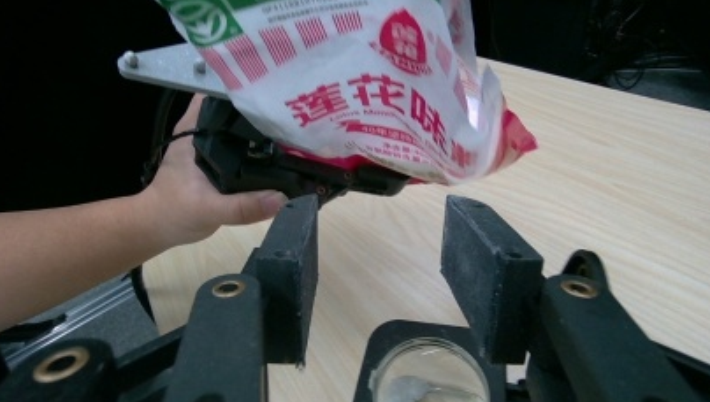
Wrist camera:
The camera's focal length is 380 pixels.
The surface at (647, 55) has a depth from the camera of 1586mm.
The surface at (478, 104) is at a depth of 146mm.
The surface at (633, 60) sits 1560mm from the camera.
